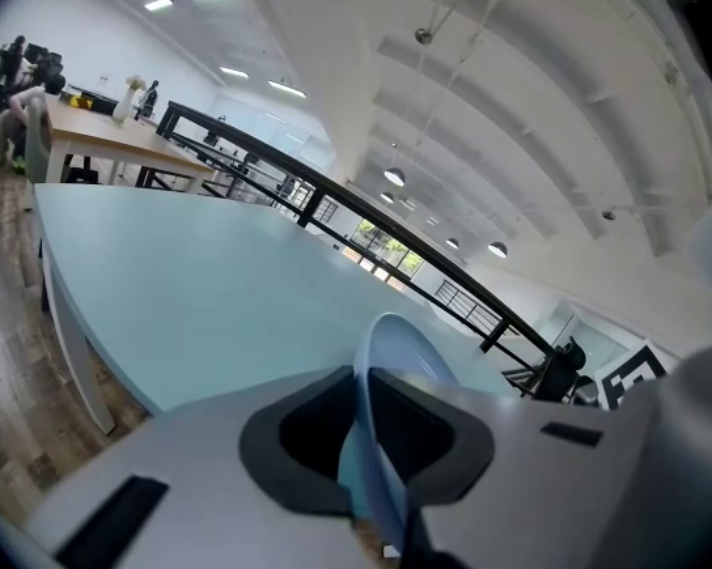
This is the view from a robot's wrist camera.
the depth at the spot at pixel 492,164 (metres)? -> 3.38 m
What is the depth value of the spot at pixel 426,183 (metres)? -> 5.45 m
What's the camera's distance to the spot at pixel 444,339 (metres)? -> 0.64 m
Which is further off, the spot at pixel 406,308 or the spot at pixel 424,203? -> the spot at pixel 424,203
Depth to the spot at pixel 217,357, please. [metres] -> 0.15 m
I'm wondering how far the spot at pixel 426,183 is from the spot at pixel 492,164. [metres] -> 2.29 m
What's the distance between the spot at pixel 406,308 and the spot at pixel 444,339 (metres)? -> 0.17 m
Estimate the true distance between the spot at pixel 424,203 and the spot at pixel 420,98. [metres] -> 3.27 m
